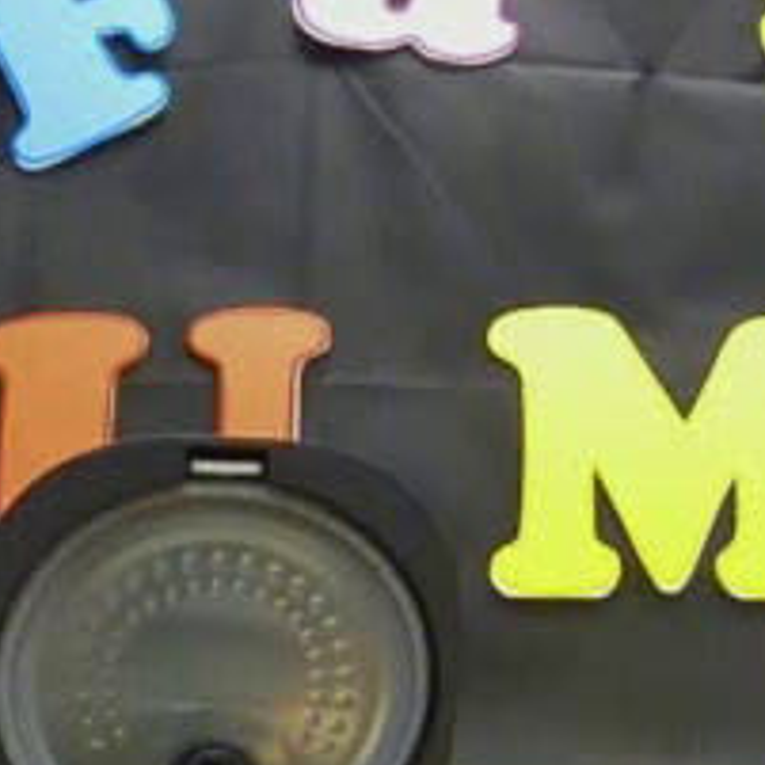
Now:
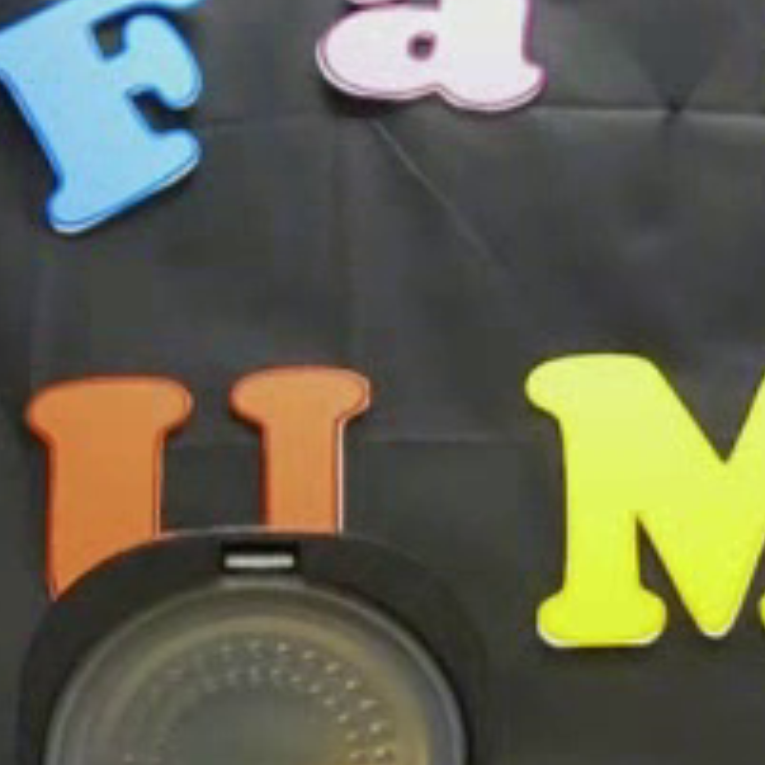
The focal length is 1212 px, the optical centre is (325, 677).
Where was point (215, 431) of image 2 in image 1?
[171, 369]
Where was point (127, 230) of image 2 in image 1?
[91, 169]
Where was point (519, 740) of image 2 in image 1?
[473, 684]
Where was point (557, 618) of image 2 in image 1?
[512, 568]
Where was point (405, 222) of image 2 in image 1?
[372, 171]
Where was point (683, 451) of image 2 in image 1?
[643, 406]
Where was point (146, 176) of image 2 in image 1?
[113, 117]
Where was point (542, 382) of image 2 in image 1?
[503, 333]
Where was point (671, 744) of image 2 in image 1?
[624, 698]
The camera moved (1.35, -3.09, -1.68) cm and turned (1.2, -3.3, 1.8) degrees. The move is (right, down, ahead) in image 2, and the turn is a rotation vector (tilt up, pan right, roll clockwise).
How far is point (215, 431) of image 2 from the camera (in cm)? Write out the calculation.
Match in image 1: (171, 369)
Lens distortion: too large to triangulate
Depth by eye ~ 105.7 cm
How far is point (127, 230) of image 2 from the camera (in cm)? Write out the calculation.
Match in image 1: (91, 169)
Lens distortion: too large to triangulate
Depth by eye ~ 107.4 cm
